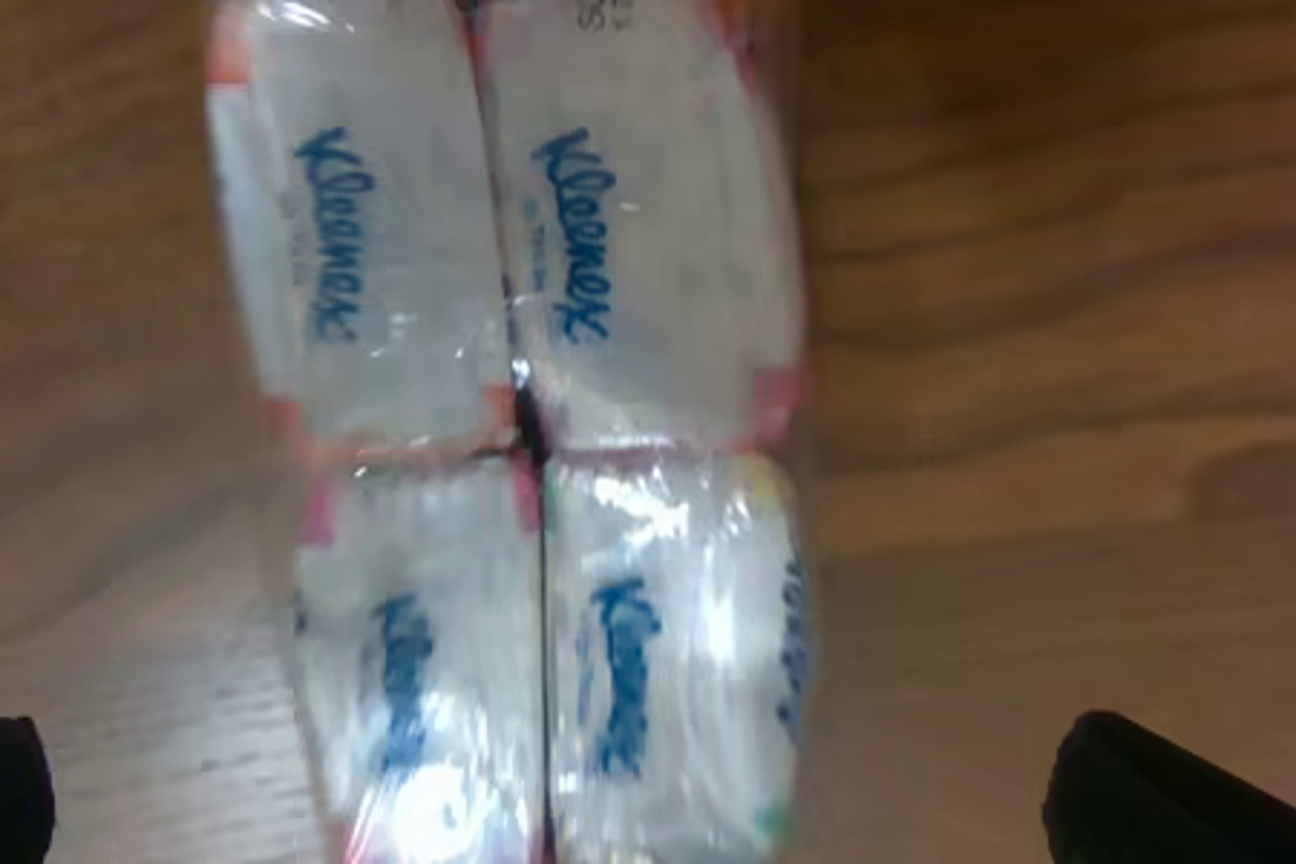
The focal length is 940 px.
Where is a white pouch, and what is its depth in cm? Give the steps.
Position in the image: (637, 156)
Opposite edges: (505, 233), (788, 198)
Apparent size = √((788 - 505)² + (233 - 198)²) = 285 px
True size ≈ 3.1 cm
Distance = focal length · true size / apparent size = 940 · 3.1 / 285 = 10.2 cm
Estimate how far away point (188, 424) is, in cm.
17.7
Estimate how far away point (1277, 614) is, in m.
0.176
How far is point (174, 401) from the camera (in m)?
0.176
